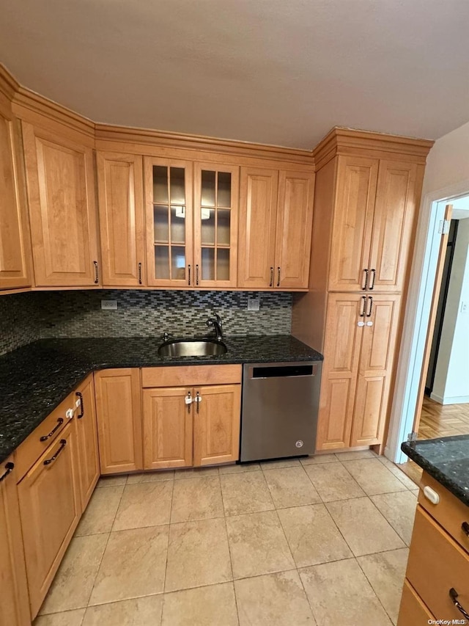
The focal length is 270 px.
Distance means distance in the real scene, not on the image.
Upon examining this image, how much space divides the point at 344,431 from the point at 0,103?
9.73 ft

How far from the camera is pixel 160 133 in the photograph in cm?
181

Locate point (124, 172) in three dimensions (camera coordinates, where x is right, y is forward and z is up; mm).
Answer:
(-761, 1842, 965)

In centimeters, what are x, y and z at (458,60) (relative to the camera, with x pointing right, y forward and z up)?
(97, 116, 109)

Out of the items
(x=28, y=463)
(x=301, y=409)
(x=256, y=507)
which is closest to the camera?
(x=28, y=463)

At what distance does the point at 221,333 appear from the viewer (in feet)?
7.48

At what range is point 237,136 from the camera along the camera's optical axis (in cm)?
185

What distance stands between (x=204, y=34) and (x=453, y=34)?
3.17 ft

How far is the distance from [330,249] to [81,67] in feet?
5.57

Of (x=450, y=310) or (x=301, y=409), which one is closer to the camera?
(x=301, y=409)

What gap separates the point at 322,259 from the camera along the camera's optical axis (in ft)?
6.57

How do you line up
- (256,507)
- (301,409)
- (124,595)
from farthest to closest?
(301,409)
(256,507)
(124,595)

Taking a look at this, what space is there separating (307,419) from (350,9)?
2207mm

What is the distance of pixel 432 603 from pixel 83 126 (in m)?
2.76

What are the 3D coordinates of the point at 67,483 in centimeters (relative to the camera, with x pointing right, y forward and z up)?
(-84, 135, -86)

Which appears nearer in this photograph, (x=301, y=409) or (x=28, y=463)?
(x=28, y=463)

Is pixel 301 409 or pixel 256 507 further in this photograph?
pixel 301 409

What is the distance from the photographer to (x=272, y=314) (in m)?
2.50

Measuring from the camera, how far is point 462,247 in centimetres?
299

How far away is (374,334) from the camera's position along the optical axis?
2.06 metres

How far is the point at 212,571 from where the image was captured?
1.35m

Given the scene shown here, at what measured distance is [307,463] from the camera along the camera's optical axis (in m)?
2.15

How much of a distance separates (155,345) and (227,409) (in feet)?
2.44
